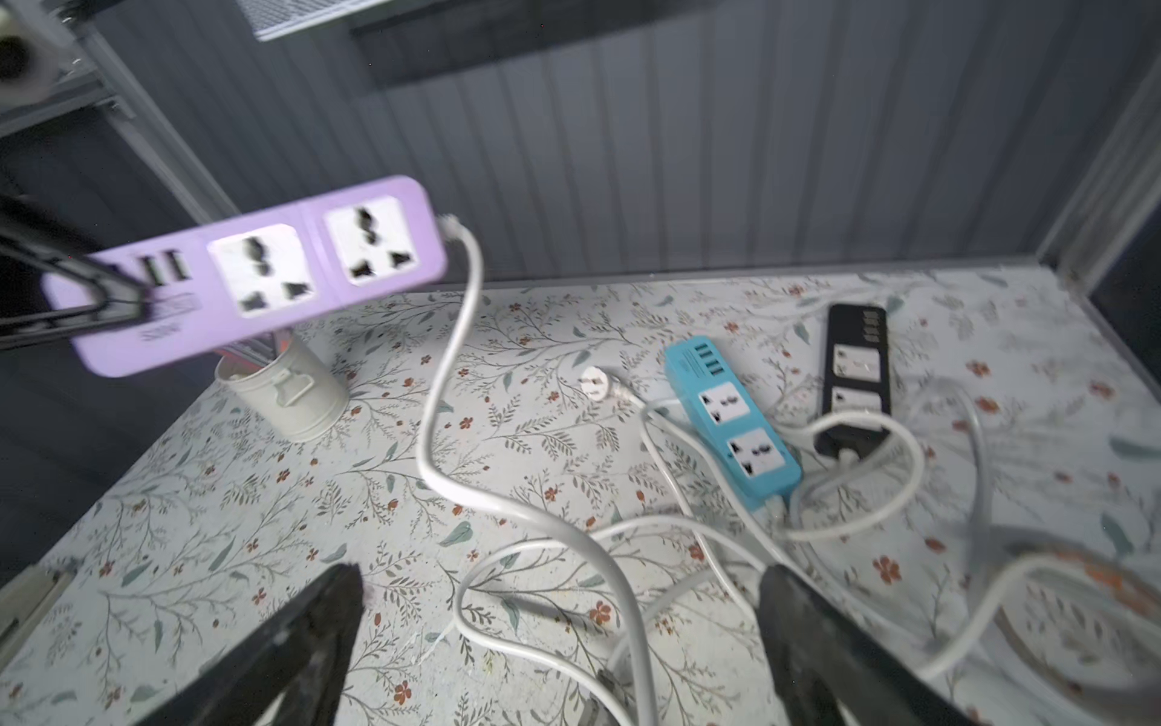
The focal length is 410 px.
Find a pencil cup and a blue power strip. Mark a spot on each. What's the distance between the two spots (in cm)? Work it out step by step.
Pencil cup: pixel (292, 391), depth ≈ 47.7 cm
Blue power strip: pixel (764, 470), depth ≈ 32.8 cm
Gap across the image ≈ 48.2 cm
Depth gap = 47.7 - 32.8 = 14.9 cm
Straight-line distance = √(gap across the image² + depth gap²) = √(48.2² + 14.9²) = 50.5 cm
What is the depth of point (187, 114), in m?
0.628
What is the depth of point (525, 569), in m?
0.353
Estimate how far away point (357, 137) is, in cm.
58.1
